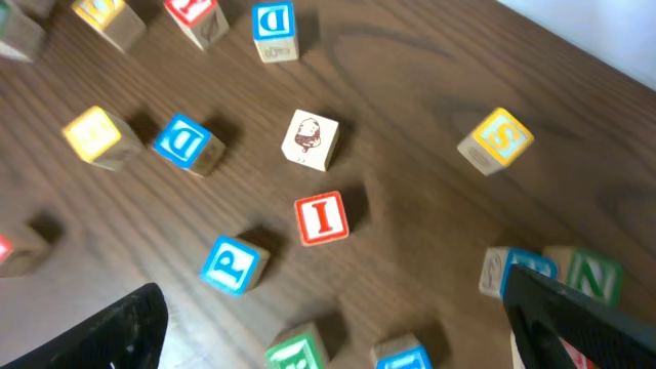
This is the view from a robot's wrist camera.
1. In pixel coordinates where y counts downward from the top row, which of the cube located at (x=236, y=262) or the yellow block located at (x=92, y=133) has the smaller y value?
the yellow block
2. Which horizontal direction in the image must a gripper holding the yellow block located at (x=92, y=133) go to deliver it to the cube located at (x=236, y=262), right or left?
right
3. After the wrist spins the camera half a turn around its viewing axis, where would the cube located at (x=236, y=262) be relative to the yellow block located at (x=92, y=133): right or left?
left
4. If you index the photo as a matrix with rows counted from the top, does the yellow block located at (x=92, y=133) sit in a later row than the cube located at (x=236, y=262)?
no
